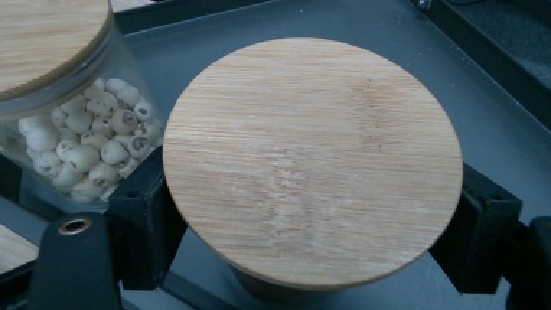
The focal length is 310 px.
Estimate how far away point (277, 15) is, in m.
0.252
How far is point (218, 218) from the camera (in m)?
0.058
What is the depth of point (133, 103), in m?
0.122
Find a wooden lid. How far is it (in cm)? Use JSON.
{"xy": [313, 159], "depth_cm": 6.5}
